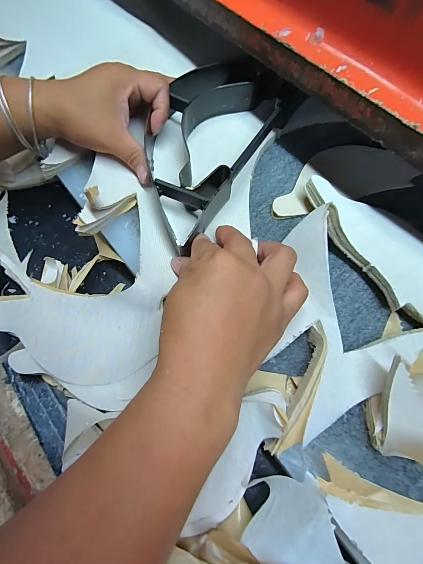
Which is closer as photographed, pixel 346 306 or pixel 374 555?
pixel 374 555

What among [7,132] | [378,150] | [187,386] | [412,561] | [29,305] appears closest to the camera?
[187,386]

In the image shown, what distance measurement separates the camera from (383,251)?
252 millimetres

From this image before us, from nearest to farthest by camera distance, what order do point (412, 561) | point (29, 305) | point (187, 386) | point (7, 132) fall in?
1. point (187, 386)
2. point (412, 561)
3. point (29, 305)
4. point (7, 132)

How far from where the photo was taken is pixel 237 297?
6.86 inches

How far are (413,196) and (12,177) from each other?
0.432m

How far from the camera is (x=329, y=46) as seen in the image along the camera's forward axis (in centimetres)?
23.8

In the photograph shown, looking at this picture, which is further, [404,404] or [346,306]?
[346,306]

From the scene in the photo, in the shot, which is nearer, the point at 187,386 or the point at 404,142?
the point at 187,386

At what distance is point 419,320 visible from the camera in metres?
0.231

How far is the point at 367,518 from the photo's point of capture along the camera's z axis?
0.182m

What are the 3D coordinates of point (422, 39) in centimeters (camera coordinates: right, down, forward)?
(13.3, -15.2, 19.7)

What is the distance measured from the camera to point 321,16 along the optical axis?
23.6cm

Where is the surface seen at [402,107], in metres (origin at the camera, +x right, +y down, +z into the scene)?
(0.133, -0.120, 0.213)

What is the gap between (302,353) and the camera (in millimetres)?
237

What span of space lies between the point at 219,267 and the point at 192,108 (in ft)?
0.704

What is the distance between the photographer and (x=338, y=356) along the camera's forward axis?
21.1cm

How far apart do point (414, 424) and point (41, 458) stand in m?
0.281

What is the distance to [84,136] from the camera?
0.909 feet

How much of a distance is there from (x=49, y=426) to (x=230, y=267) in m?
0.200

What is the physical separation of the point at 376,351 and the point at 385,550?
125mm

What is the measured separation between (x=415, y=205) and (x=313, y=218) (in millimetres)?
122

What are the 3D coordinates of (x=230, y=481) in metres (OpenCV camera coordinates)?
(0.014, 0.145, 0.201)
